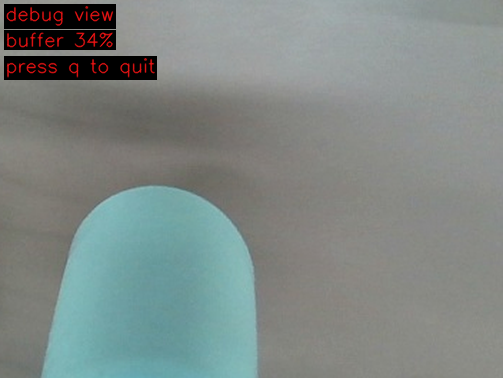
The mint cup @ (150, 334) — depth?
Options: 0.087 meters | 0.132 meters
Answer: 0.132 meters
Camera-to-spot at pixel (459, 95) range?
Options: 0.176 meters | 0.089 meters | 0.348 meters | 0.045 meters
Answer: 0.348 meters
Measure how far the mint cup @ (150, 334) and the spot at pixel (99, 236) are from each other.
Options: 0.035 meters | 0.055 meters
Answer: 0.055 meters
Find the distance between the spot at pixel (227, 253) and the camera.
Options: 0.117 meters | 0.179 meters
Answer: 0.179 meters
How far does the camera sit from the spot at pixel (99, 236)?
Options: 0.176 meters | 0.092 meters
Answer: 0.176 meters
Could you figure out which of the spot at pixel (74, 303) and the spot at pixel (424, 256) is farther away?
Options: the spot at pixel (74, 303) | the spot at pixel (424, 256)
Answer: the spot at pixel (424, 256)
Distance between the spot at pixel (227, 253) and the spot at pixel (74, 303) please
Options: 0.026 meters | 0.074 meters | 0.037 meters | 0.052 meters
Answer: 0.052 meters
